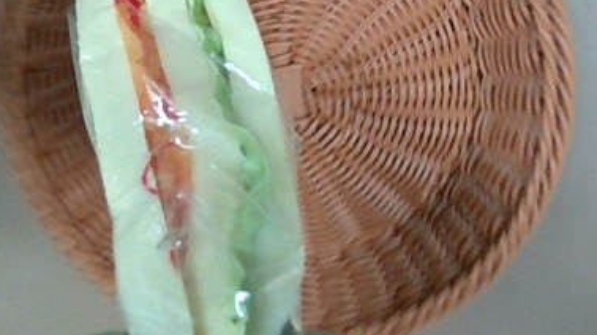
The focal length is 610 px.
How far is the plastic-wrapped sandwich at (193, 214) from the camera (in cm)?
11.5
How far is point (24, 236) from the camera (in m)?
0.410
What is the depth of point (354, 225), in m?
0.368
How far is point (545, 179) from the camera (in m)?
0.305
